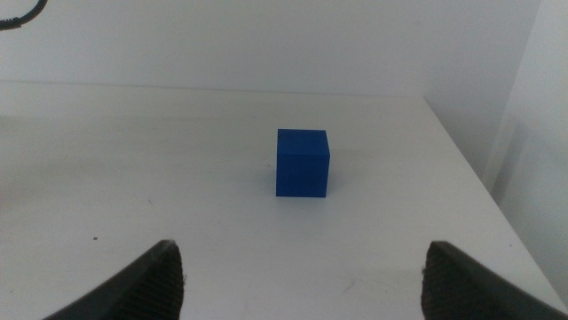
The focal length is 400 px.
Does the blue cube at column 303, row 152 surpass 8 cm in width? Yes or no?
No
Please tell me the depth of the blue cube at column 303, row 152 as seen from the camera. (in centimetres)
37.7
